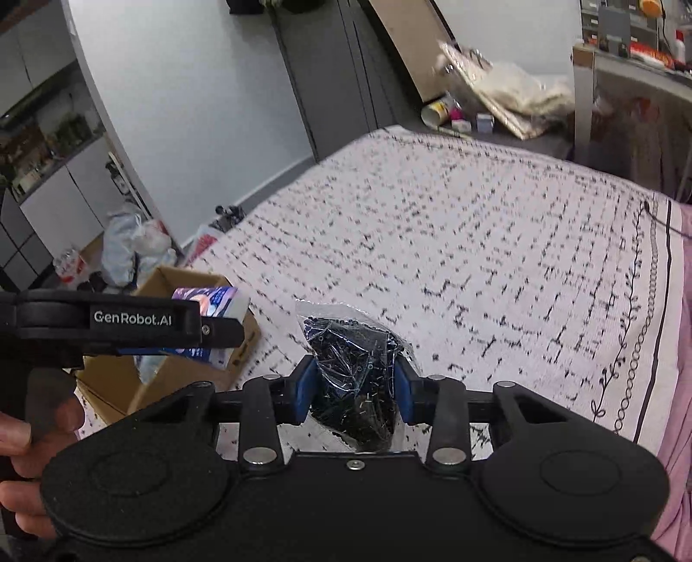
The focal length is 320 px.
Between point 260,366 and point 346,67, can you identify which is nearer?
point 260,366

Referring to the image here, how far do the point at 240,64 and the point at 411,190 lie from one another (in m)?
1.295

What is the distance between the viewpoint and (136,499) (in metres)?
0.036

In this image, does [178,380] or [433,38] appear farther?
[433,38]

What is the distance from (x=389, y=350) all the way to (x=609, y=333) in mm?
257

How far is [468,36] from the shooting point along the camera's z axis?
794 millimetres

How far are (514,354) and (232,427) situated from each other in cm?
28.9

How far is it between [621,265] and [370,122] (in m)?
1.314

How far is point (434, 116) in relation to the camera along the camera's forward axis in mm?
783

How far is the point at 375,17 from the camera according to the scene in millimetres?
639

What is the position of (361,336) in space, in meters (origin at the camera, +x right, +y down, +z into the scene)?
(0.003, 0.023, 0.139)

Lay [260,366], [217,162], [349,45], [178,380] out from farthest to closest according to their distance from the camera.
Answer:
[217,162], [349,45], [260,366], [178,380]

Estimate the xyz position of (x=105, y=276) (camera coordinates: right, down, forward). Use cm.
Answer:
(-131.8, -4.6, 132.9)

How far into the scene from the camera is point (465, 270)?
36.0cm

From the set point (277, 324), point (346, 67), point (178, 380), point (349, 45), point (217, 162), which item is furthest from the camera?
point (217, 162)

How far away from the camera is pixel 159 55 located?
0.903 meters

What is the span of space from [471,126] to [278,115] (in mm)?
1139

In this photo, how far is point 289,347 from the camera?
0.357 meters

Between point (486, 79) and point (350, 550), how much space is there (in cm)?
90.3

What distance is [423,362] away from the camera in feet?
0.972

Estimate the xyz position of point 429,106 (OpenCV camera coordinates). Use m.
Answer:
(0.202, -0.491, 0.775)

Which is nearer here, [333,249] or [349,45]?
[333,249]

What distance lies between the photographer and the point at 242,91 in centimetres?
128.2
